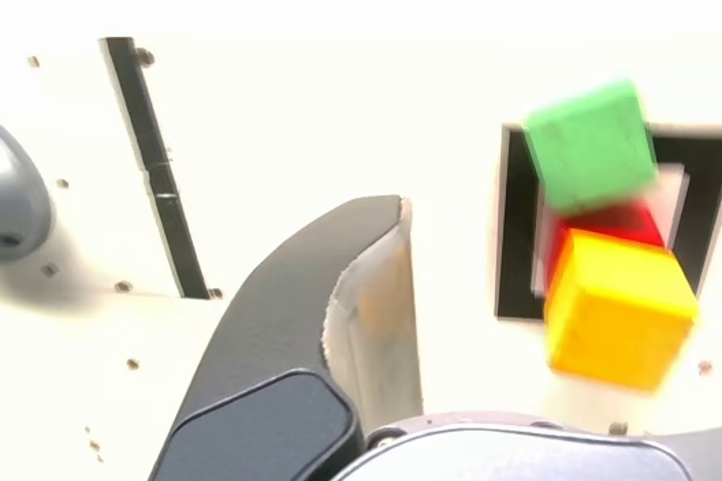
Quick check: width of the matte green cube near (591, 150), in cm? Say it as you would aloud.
Four centimetres
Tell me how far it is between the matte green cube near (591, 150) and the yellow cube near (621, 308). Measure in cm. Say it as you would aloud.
Six centimetres
